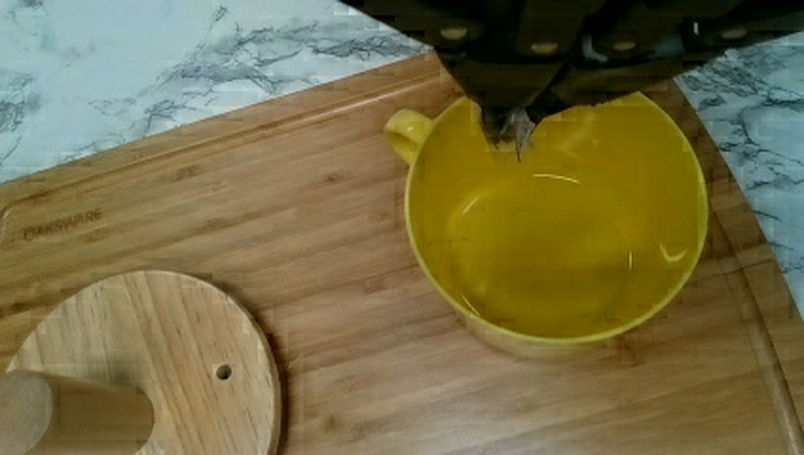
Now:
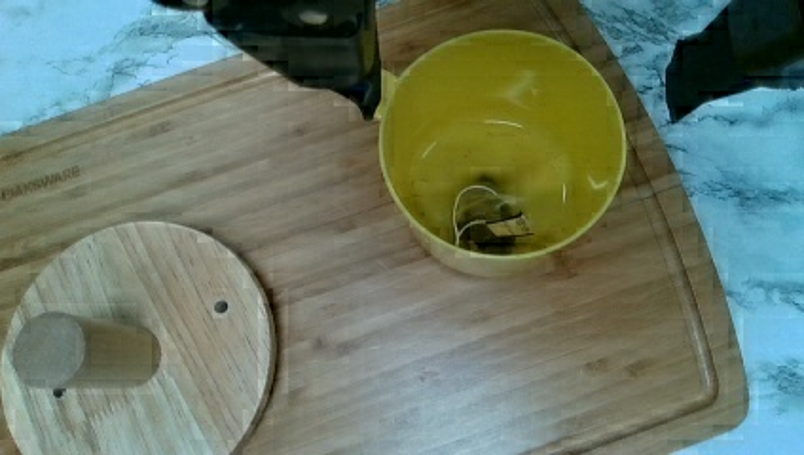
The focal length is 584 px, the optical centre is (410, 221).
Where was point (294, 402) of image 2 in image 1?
out of view
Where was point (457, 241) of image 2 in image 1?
[497, 314]
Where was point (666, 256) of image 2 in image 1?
[755, 346]
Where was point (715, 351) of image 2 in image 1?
out of view
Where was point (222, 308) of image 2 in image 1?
[225, 373]
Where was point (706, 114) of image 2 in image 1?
[802, 177]
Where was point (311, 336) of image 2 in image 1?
[324, 413]
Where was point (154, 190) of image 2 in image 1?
[174, 237]
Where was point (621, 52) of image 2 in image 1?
[699, 104]
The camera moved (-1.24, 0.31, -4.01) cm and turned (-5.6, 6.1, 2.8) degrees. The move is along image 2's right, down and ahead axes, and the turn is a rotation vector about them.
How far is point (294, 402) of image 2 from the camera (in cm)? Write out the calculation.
Match in image 1: out of view, so can't triangulate
Depth ≈ 31.1 cm
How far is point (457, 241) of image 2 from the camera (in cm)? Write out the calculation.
Match in image 1: (497, 314)
Lens distortion: small
With the camera's turn undone = (497, 314) rotated by (5.6, -6.1, -2.8) degrees = (437, 253)
Parallax in x = 437 - 457 = -20 px
Pixels from centre = 437 - 410 = 27 px
Depth = (focal length × move right - pixels from centre × move ahead) / parallax = (584 × (-1.24) - 27 × (-4.01)) / (-20) = (-724.16 - (-108.27)) / (-20) = -615.89 / (-20) = 30.8 cm
